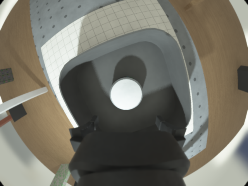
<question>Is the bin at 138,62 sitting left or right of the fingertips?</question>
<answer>From what I can see, right.</answer>
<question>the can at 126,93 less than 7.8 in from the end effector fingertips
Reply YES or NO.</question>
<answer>YES</answer>
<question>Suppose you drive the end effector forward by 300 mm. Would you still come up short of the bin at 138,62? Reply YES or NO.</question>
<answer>NO</answer>
